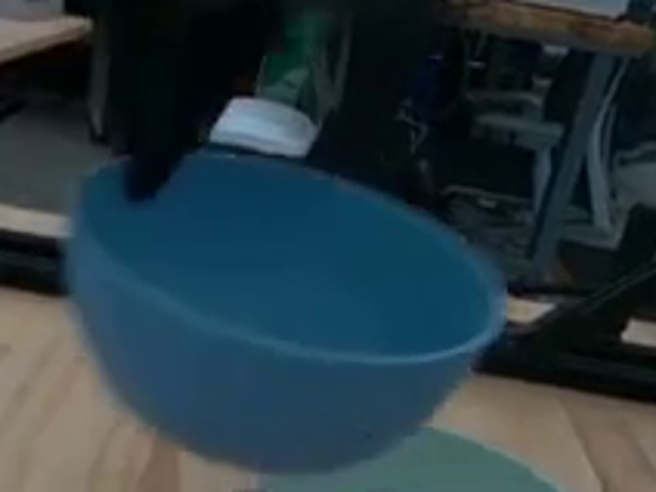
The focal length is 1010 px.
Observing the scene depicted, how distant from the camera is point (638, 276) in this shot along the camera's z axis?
79.4 centimetres

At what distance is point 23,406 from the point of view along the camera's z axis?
1.945 ft

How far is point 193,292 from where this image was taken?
1.222 ft

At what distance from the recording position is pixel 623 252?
851 mm

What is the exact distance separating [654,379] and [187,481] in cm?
42.4

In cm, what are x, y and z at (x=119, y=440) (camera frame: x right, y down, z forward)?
(-12.4, 11.5, 57.6)

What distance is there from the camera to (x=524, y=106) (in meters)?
3.148

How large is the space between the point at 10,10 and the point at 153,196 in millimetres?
2339

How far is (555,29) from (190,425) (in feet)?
8.038

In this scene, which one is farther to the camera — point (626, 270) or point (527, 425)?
point (626, 270)

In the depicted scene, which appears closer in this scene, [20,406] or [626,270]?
[20,406]

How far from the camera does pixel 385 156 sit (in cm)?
67.7

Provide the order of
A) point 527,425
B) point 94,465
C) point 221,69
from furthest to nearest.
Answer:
point 527,425
point 94,465
point 221,69

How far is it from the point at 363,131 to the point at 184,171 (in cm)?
29.9

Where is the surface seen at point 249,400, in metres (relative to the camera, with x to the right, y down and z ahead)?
(-0.022, 0.043, 0.274)

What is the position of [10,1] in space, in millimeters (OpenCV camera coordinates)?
(-812, -617, 2578)

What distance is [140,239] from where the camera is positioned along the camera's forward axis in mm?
368

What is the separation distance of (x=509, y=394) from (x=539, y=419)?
0.129 ft

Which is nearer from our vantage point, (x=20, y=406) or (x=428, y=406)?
(x=428, y=406)

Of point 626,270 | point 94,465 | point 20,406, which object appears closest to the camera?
point 94,465

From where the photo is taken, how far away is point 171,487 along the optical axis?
0.543m

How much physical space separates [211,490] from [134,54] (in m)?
0.275

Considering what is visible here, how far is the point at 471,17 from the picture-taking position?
2.605 metres
